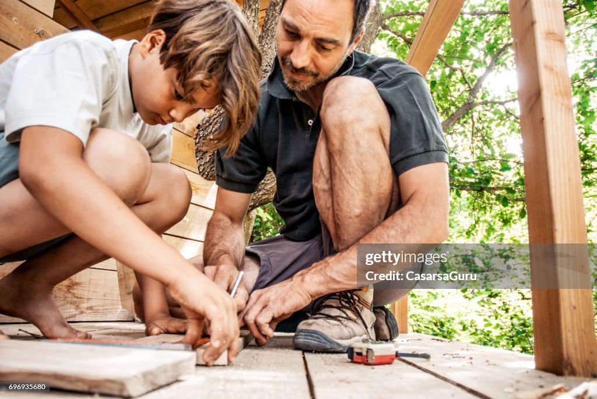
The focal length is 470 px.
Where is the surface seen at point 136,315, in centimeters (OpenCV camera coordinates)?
(-83, 60, 238)

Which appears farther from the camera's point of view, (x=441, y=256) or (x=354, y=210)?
(x=441, y=256)

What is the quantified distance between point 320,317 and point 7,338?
0.81m

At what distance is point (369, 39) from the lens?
3.97m

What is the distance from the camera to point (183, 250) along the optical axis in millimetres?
2758

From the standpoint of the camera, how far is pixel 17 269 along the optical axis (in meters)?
1.44

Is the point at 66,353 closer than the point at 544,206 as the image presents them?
Yes

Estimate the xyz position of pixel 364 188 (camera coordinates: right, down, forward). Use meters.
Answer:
(0.21, -0.04, 1.47)

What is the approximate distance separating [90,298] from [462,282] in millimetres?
4092

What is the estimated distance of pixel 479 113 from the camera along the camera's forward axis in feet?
20.1

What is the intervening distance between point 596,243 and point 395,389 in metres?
6.18

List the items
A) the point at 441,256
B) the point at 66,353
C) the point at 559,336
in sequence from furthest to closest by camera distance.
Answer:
1. the point at 441,256
2. the point at 559,336
3. the point at 66,353

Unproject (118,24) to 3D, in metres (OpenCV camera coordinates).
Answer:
(-1.52, -1.47, 3.91)

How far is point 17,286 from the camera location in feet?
4.64

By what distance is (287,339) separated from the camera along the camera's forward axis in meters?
1.66

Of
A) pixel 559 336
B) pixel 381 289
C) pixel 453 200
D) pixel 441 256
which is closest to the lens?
pixel 559 336

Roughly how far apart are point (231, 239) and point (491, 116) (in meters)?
6.07

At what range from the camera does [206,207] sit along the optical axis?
2.96 m

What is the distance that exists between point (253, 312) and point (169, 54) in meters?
0.79

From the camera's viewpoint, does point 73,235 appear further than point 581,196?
Yes

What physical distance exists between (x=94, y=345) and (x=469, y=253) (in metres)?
5.23

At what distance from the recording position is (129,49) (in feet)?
4.76

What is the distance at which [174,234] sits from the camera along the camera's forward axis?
2684 mm
